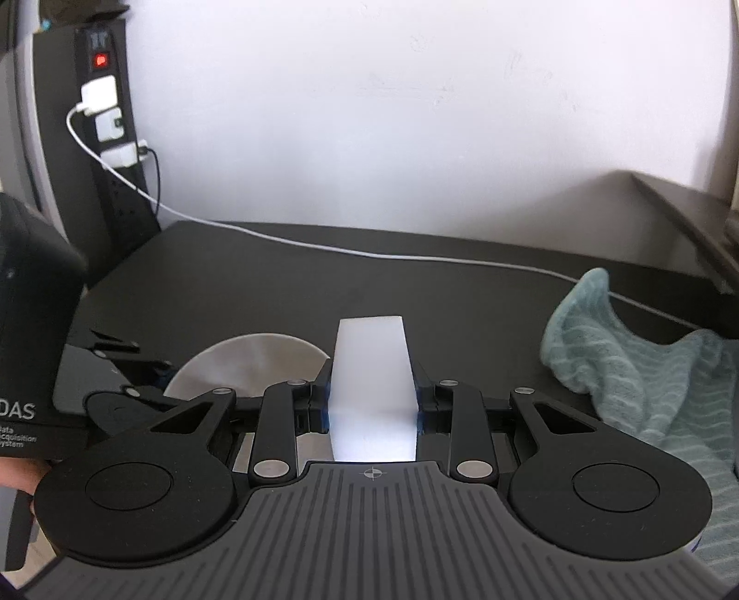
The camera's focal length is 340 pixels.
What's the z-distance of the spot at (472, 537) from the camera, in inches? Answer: Around 1.6 inches.
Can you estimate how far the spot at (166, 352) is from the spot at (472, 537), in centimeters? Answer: It's about 40.6 centimeters.
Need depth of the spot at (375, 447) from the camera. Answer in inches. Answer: I'd say 4.1 inches.
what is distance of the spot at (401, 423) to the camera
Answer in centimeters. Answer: Roughly 10.1 centimeters.
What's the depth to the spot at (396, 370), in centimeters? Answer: That's 11.4 centimeters.
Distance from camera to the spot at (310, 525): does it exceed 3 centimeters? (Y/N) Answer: Y
